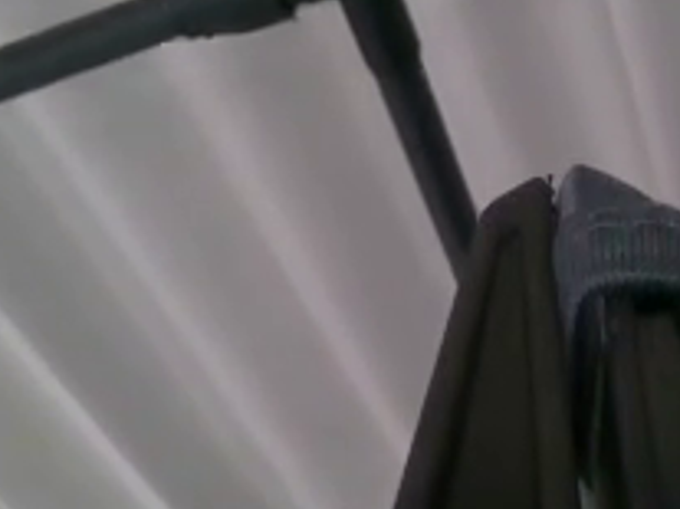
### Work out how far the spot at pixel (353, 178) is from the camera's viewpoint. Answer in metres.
1.245 metres

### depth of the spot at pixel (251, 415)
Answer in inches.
57.0 inches

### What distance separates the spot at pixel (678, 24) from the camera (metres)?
1.083 metres

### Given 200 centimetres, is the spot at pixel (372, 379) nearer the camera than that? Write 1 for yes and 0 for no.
1

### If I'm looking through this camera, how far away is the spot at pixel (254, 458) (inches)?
59.9 inches

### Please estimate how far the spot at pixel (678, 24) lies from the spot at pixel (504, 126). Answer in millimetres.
216 millimetres

